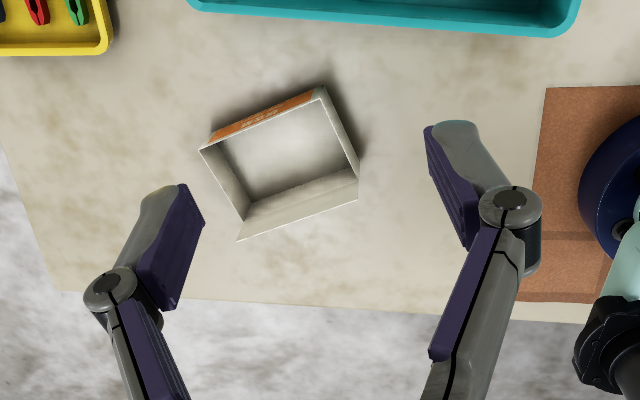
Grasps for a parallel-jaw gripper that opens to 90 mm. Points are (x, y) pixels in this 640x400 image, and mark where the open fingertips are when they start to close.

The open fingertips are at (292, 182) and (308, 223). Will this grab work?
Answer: Yes

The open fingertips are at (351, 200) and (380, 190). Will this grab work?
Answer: No

